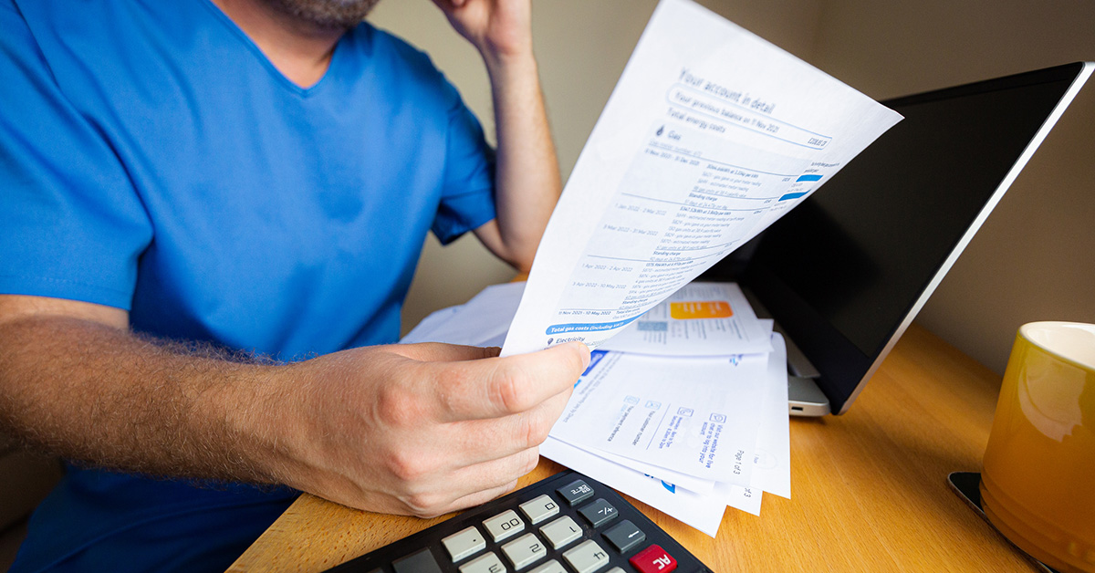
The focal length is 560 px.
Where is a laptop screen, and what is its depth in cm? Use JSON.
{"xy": [898, 222], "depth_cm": 39.6}
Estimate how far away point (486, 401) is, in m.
0.256
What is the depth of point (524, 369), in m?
0.257
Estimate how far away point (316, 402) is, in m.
0.287
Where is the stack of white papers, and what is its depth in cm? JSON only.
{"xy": [663, 401], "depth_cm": 36.5}
